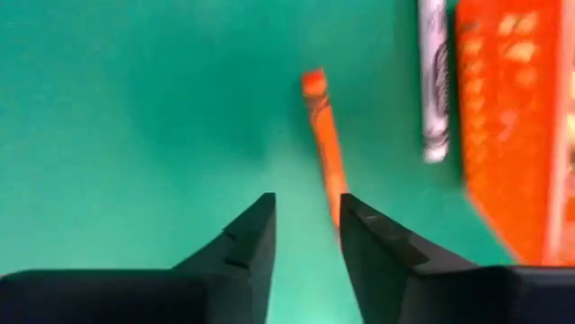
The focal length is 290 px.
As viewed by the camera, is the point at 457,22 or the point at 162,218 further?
the point at 162,218

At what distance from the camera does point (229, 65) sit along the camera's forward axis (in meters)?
0.113

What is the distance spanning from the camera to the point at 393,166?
0.439 ft

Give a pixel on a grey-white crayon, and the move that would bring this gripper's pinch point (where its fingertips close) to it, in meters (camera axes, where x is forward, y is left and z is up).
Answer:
(434, 81), offset (0.005, -0.048, 0.049)

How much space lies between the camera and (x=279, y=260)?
0.486ft

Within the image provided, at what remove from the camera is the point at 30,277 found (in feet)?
0.110

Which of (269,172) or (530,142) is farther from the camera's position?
(269,172)

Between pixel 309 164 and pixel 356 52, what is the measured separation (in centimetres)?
5.0

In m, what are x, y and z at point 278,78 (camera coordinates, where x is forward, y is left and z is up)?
(0.116, 0.003, 0.032)

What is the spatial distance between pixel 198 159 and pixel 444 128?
10.5 cm

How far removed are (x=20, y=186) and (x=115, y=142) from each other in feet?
0.156

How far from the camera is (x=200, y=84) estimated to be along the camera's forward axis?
0.114 m

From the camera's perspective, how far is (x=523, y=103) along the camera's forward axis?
0.083m

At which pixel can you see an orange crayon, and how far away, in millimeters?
(323, 135), 125 millimeters

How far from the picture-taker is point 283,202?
0.136m

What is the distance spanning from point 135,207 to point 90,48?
0.067 m

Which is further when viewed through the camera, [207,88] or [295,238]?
[295,238]

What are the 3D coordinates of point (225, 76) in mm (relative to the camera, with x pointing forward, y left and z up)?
(114, 24, 32)

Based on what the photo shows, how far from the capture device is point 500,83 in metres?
0.092
